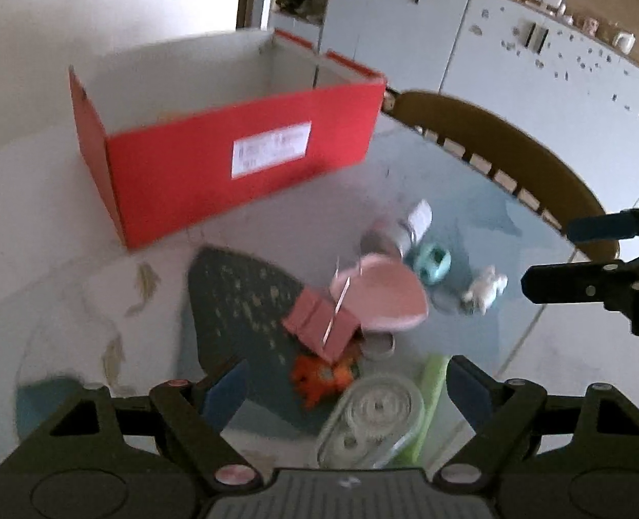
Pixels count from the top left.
the point at <280, 111> distance from viewpoint:
29cm
the point at <157, 113> distance from viewpoint:
41cm
the point at <121, 149> distance from viewpoint:
22cm
the point at <129, 219> distance from viewpoint:
26cm
the point at <596, 380> distance from viewpoint:
25cm
the point at <611, 292> distance from viewpoint:
12cm
the point at <303, 155> camera depth:
35cm
